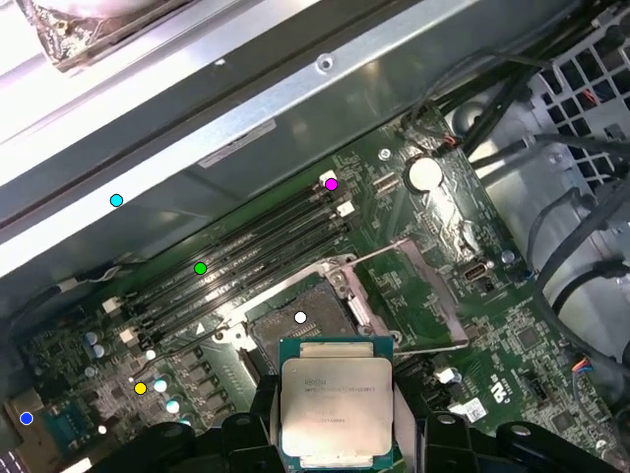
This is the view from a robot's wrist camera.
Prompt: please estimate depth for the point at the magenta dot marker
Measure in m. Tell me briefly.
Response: Its depth is about 0.239 m.

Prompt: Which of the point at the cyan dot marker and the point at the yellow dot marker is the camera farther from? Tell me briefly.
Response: The farther one is the point at the yellow dot marker.

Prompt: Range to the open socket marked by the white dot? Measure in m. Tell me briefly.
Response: It's 0.242 m away.

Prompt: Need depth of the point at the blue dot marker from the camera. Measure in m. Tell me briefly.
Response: Looks like 0.224 m.

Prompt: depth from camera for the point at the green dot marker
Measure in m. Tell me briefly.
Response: The camera is 0.243 m from the point at the green dot marker.

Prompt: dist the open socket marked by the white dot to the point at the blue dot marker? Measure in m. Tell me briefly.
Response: That's roughly 0.169 m.

